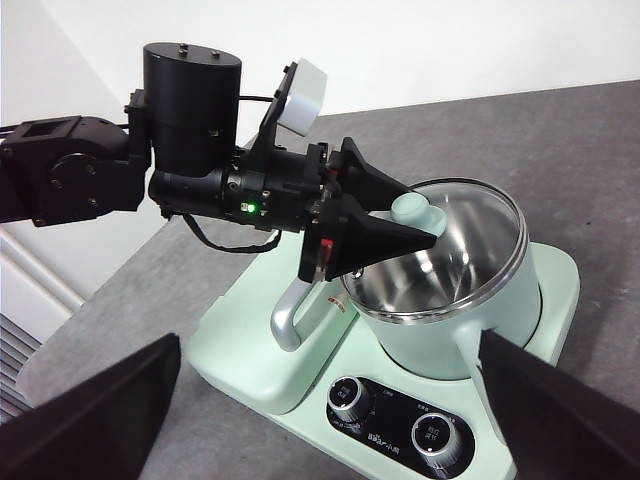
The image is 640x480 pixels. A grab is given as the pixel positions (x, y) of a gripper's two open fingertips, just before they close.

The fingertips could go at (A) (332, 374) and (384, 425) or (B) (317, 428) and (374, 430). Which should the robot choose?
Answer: A

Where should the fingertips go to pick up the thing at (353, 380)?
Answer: [[343, 367], [361, 444]]

